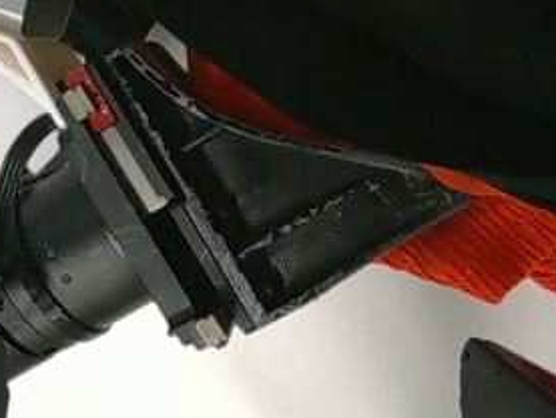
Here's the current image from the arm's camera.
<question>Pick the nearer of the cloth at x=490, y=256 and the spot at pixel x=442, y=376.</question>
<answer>the cloth at x=490, y=256</answer>
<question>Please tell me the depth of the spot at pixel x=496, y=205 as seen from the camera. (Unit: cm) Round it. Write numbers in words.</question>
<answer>twenty-five centimetres</answer>
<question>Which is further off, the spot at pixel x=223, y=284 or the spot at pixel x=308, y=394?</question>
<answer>the spot at pixel x=308, y=394</answer>
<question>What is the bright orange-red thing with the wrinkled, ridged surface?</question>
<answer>It is a piece of fabric.</answer>
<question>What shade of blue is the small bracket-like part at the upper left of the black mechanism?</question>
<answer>It's red, not blue.</answer>
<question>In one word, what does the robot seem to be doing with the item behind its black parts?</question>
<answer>Grasping</answer>
